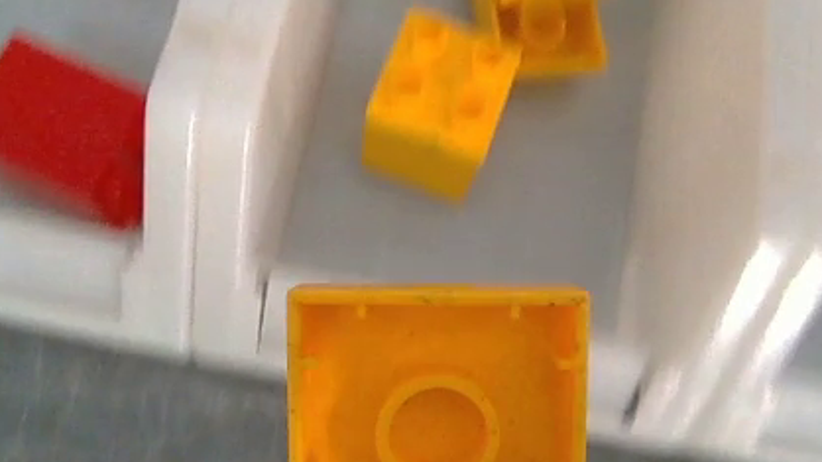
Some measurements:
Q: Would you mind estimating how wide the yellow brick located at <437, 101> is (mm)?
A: I'd estimate 31 mm.
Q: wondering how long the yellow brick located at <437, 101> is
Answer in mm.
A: Roughly 46 mm at its longest.
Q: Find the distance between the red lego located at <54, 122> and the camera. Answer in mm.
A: It's roughly 188 mm from the lens.
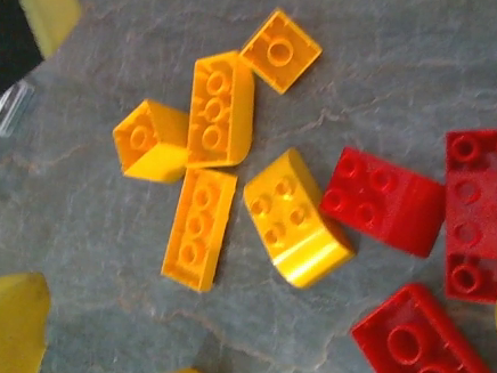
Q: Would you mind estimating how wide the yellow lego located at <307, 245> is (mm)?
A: I'd estimate 30 mm.
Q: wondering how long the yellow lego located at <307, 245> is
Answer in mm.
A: Roughly 58 mm at its longest.
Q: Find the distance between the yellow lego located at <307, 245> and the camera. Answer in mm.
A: It's roughly 202 mm from the lens.
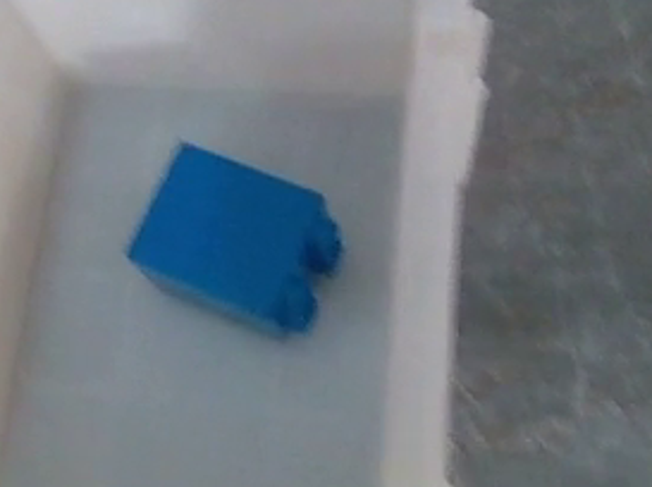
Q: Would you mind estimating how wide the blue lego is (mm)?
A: I'd estimate 34 mm.
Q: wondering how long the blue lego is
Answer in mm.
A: Roughly 48 mm at its longest.
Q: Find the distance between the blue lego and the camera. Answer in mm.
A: It's roughly 217 mm from the lens.
